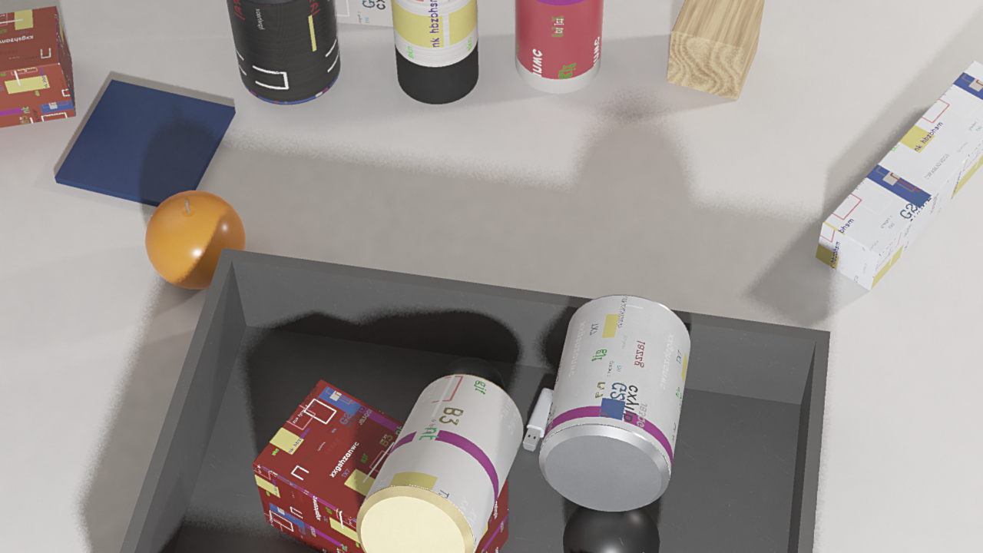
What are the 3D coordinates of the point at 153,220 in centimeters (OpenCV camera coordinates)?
(-22.1, -3.7, 115.4)

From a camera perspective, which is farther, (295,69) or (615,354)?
(295,69)

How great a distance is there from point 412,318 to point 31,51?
13.79 inches

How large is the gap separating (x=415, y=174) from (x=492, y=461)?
31.7 centimetres

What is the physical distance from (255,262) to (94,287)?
0.147 m

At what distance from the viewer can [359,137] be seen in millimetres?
1262

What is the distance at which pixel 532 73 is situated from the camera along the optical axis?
1.277 m

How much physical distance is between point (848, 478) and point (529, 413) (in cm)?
20.2

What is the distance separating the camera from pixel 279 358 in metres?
1.147

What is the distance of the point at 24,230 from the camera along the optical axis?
1216 millimetres

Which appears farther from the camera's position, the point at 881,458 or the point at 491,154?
the point at 491,154

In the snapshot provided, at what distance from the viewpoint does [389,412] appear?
1121 mm

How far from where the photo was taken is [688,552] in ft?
3.476

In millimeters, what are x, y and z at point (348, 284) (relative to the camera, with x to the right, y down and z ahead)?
(-90, 5, 1103)

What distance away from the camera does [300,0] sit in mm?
1199

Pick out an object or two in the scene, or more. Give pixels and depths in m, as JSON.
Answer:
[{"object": "tile", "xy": [145, 144], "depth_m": 1.253}, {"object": "plug", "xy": [538, 420], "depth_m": 1.103}]

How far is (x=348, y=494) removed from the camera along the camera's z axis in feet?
3.295
